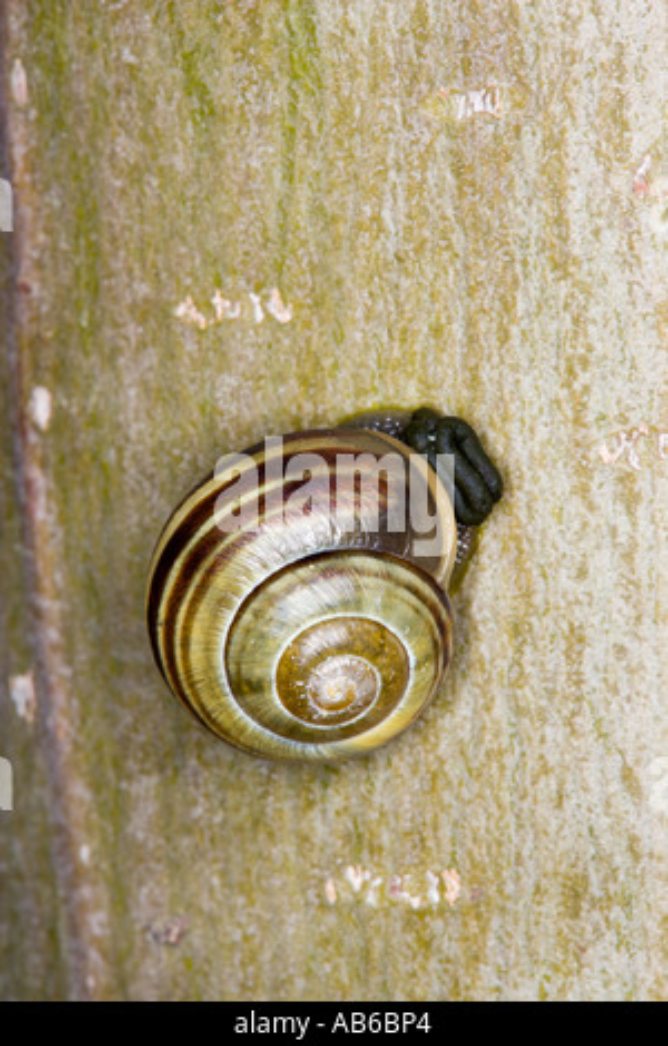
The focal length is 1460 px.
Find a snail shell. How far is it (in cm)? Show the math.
Location: (303, 597)
Edges: (272, 757), (344, 428)
Size in the image = √((344 − 272)² + (757 − 428)²) = 337 px
True size ≈ 2.0 cm
Distance = focal length × true size / size in the image = 1460 × 2.0 / 337 = 8.7 cm
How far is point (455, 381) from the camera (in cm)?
8.9
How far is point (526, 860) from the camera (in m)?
0.09
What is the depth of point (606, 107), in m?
0.09
